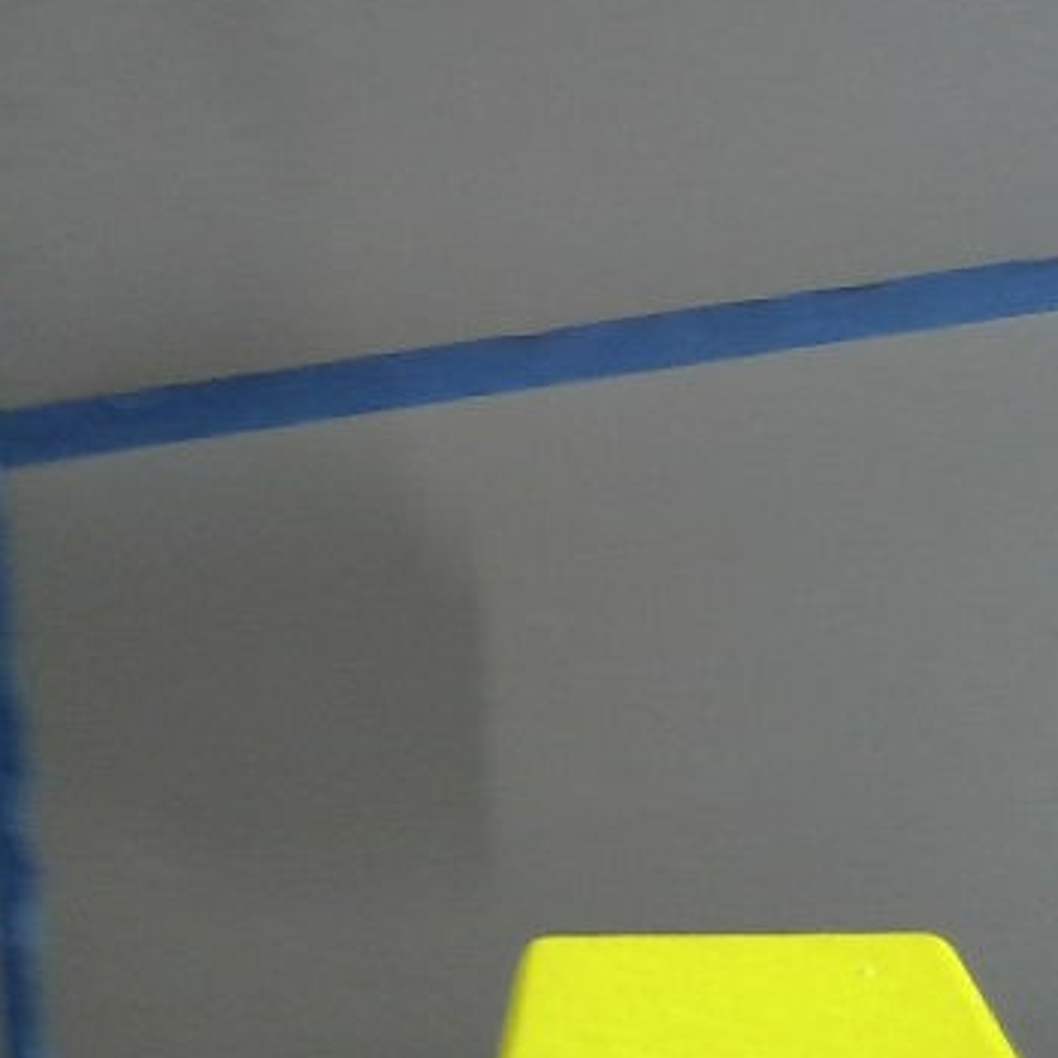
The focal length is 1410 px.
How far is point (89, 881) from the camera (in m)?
0.227
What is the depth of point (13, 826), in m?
0.226
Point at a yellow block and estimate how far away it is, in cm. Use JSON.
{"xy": [624, 1023], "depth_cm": 13.7}
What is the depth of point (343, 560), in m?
0.232
